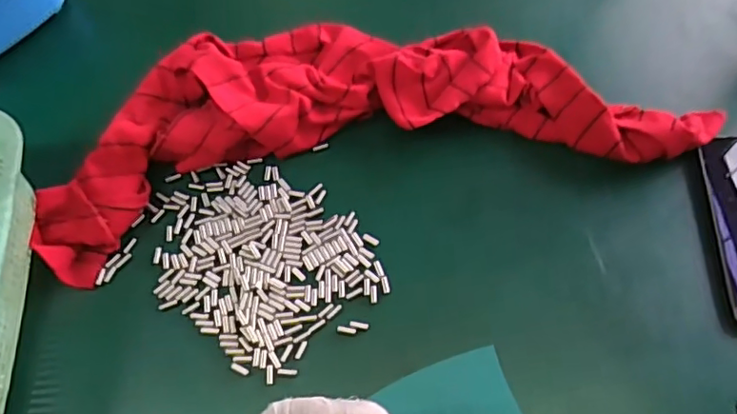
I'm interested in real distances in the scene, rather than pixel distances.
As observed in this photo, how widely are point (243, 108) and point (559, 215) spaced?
260 mm

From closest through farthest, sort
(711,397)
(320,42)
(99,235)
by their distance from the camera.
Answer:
(711,397) < (99,235) < (320,42)

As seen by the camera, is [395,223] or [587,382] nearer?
[587,382]

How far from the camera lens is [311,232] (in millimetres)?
450

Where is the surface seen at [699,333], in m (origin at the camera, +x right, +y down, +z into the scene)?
(0.233, 0.089, 0.403)

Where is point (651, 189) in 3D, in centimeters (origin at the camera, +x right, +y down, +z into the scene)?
(22.0, -1.3, 44.5)

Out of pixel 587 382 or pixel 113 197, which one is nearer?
pixel 587 382

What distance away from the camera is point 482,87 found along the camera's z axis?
1.534 ft

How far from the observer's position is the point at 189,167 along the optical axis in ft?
1.568

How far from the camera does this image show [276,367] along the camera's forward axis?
0.403m

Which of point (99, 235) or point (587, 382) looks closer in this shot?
point (587, 382)

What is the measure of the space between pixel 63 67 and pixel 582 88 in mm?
495

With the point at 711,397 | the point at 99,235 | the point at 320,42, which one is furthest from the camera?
the point at 320,42

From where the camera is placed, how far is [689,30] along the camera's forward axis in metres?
0.539

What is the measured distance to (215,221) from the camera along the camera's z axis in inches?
17.98

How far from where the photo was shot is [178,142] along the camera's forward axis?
17.74 inches

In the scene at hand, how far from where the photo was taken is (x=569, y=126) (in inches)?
18.16

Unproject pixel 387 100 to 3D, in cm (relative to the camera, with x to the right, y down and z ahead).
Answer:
(1.5, -8.7, 47.4)

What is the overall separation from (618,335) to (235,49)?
1.253 feet

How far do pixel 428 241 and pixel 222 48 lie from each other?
0.241 meters

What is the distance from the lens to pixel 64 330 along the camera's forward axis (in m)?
0.426

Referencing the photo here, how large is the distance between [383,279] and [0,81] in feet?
1.391

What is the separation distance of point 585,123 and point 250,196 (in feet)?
0.890
